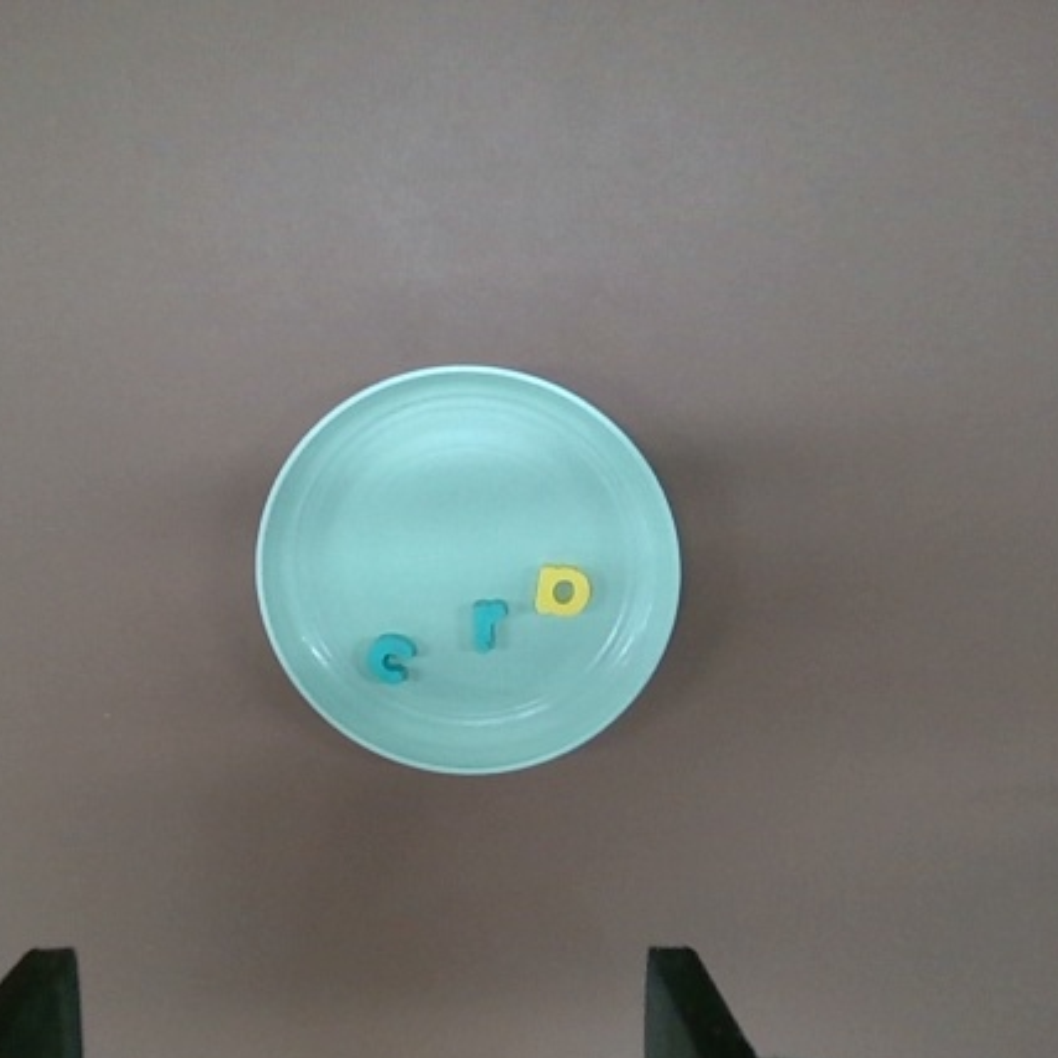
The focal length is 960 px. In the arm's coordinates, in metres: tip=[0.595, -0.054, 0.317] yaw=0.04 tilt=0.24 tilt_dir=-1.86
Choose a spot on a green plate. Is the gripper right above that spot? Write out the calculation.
Green plate: at (345, 499)
Going straight down, the gripper lands at: (455, 529)
Gap right in the image ~ -0.052 m
Gap up in the image ~ 0.015 m
Image right, in the arm's axes = (cos(yaw), sin(yaw)) = (cos(0.04), sin(0.04)) = (0.999, 0.040)
Image up, in the arm's axes = (-sin(yaw), cos(yaw)) = (-0.040, 0.999)
Move = gap right * image right + gap up * image up = -0.052 * (0.999, 0.040) + 0.015 * (-0.040, 0.999) = (-0.053, 0.013) m
Target = tip + move = (0.595, -0.054) + (-0.053, 0.013) = (0.542, -0.041) m
Distance to move = sqrt((-0.053)**2 + 0.013**2) = 0.055 m
Lined up (within 0.02 m)? 0.055 >= 0.02, so no
